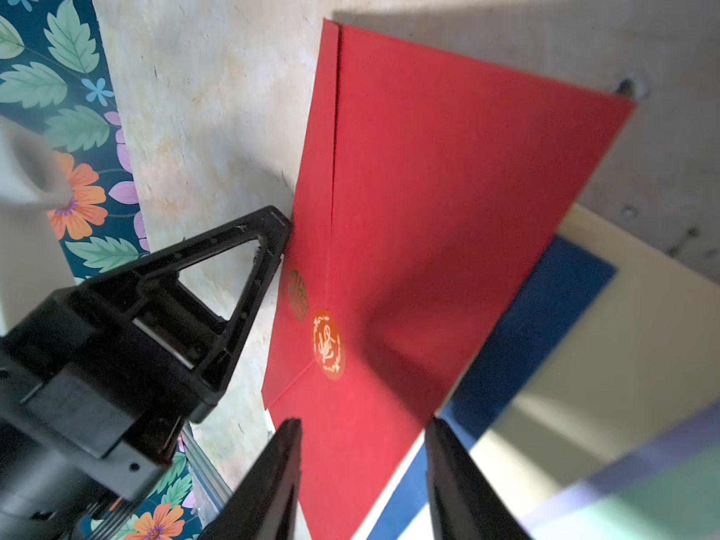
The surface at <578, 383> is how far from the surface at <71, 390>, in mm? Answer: 144
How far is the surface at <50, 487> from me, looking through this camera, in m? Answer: 0.095
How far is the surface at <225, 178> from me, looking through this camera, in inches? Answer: 8.0
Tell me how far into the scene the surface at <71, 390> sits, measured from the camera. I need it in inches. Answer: 3.4
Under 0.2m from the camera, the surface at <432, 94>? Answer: yes
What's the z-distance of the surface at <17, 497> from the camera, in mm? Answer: 93
